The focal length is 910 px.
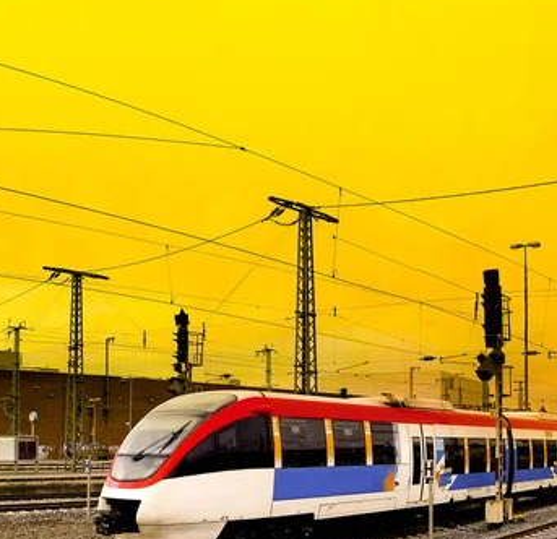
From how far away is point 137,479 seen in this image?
53.0ft

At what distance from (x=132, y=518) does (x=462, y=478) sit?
12282mm

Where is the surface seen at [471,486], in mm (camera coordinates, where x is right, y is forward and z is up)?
(5537, 26146, -6230)

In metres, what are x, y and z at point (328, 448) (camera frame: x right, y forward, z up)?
(1.07, 19.30, -3.81)

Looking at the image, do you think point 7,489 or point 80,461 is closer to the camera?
point 7,489

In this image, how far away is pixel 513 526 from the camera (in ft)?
79.9

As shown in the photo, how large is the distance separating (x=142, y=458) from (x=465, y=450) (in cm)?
1231

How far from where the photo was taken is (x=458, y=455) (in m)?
25.4

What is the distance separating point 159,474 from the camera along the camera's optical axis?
52.1ft

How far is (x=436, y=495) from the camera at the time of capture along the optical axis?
2386cm

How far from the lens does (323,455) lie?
19.1 meters

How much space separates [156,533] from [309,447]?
3.98 metres

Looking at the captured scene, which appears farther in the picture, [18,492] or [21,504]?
[18,492]

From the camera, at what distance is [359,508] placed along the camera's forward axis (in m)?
20.3

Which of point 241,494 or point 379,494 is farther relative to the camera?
point 379,494

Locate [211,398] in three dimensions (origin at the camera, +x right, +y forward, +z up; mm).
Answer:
(-1274, 17378, -2478)

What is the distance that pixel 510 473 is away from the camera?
3006 centimetres

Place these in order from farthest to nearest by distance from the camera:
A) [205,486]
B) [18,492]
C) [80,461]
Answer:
[80,461] → [18,492] → [205,486]

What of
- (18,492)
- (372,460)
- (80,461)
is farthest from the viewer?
(80,461)

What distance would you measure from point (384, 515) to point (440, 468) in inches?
93.8

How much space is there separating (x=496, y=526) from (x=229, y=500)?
10.6 m

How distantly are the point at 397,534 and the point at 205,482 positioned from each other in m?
8.02

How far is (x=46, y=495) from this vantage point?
32.9 meters
